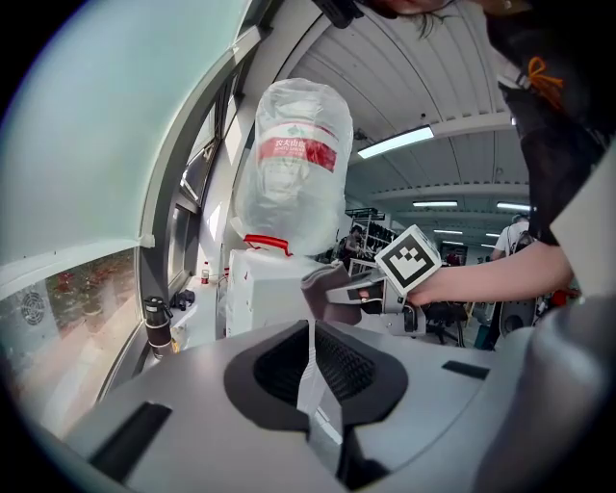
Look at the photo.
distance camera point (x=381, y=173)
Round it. Somewhere near 306 cm.
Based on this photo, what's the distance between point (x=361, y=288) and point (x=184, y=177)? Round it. approx 170 cm
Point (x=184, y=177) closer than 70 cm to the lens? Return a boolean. false
